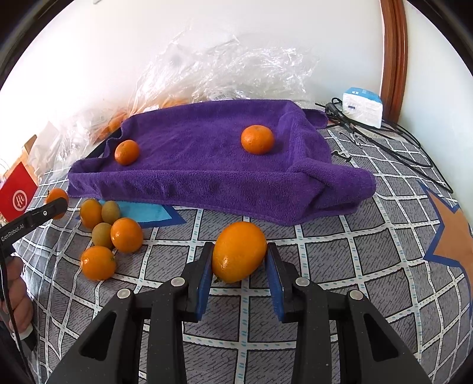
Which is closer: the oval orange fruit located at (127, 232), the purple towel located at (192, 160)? The oval orange fruit
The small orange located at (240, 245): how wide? 3.0 cm
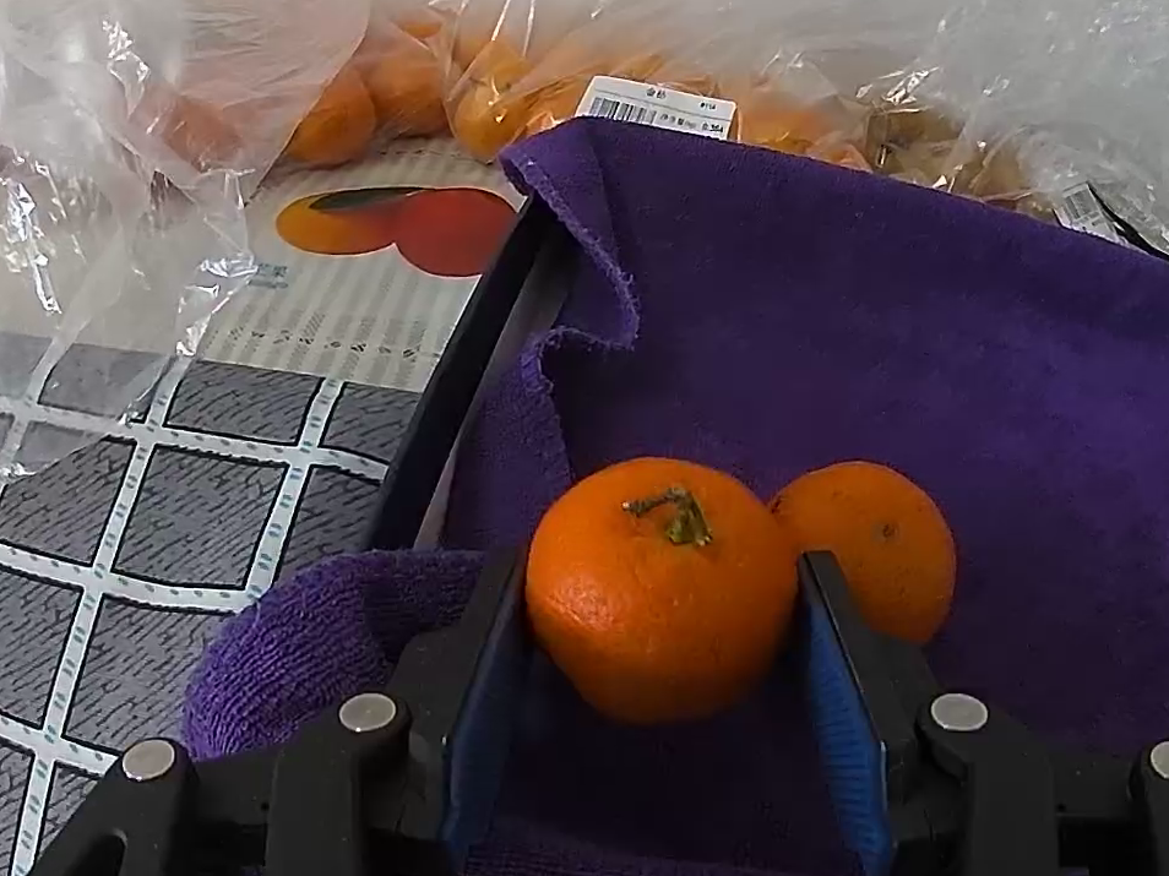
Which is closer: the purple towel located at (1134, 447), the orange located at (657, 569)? The orange
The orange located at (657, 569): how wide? 3.7 cm
